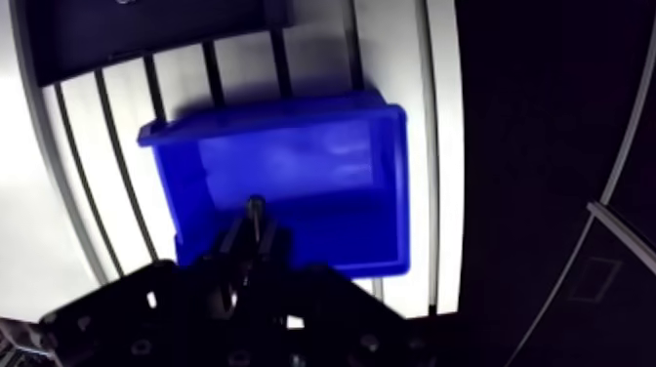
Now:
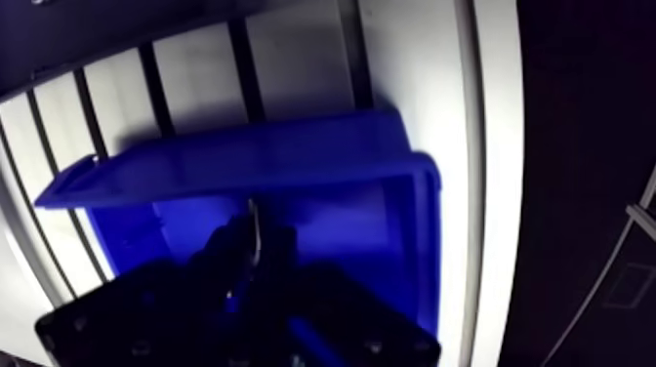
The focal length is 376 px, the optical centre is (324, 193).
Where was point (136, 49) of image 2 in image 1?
[200, 43]
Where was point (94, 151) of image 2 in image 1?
[155, 118]
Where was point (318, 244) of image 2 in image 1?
[324, 183]
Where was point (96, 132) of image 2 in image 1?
[158, 102]
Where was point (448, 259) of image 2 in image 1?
[415, 195]
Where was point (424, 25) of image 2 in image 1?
[396, 36]
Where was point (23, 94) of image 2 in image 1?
[91, 73]
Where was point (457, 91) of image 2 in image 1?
[417, 78]
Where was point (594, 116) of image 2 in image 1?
[554, 119]
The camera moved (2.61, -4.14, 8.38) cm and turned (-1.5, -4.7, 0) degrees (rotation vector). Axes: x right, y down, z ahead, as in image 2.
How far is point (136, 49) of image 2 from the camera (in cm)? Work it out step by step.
In image 1: (200, 43)
Lens distortion: too large to triangulate
Depth ≈ 16.1 cm
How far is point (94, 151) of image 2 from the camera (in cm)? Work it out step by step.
In image 1: (155, 118)
Lens distortion: too large to triangulate
Depth ≈ 18.9 cm
